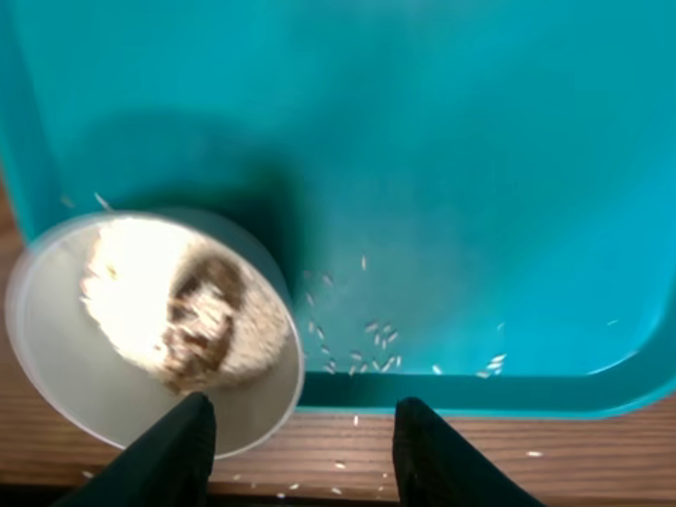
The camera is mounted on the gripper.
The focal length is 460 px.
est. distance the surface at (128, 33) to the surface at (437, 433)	183 mm.
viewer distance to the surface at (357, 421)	260 mm.
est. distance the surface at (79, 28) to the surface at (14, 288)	135 mm.
